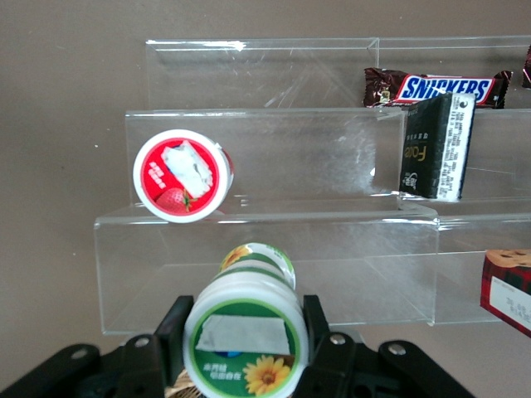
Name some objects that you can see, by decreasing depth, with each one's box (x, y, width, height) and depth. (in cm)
Snickers bar: [363, 68, 149, 41]; 31.2 cm
clear acrylic display stand: [95, 36, 436, 297]; 27.4 cm
red cookie box: [480, 250, 51, 87]; 19.6 cm
white red jar: [133, 129, 100, 94]; 18.3 cm

